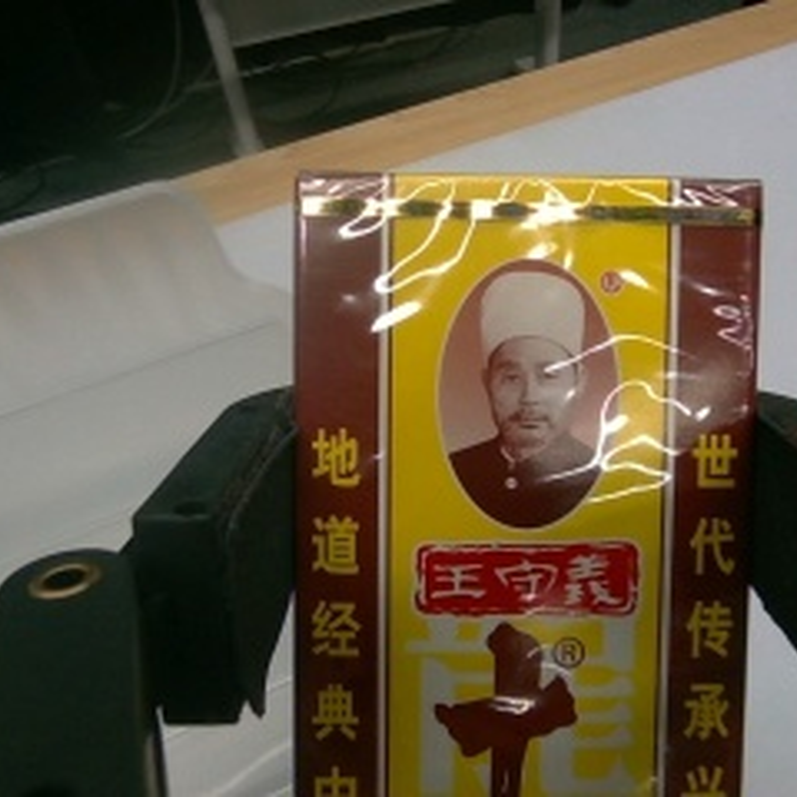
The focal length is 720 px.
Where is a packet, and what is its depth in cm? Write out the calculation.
Position in the image: (529, 307)
Edge pixels: (300, 484), (745, 484)
Apparent size = 745 - 300 = 445 px
Real size ~ 5.3 cm
Distance = focal length * real size / apparent size = 720 * 5.3 / 445 = 8.6 cm
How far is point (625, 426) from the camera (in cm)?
8.5
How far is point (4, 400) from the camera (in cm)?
22.8
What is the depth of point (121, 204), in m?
0.209
